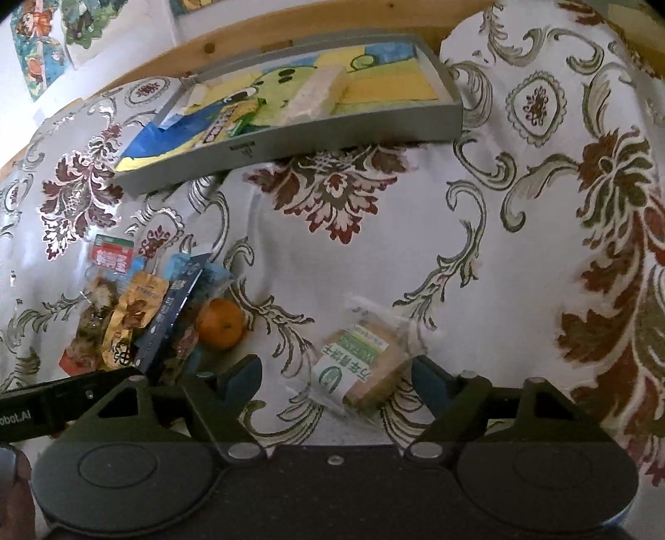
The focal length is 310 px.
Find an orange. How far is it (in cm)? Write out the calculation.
Pixel: (220, 321)
Edge pixels: (213, 348), (227, 299)
Span in pixels = sqrt((227 - 213)^2 + (348 - 299)^2) = 51 px
Real span ≈ 3.6 cm
Distance from the camera = focal length * real span / span in pixels = 310 * 3.6 / 51 = 21.9 cm
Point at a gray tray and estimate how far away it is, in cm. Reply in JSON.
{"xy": [426, 122], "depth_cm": 20.9}
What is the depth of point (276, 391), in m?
0.181
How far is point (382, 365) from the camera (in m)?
0.155
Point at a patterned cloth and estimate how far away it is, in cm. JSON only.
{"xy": [520, 239], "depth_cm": 17.4}
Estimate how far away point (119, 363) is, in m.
0.206
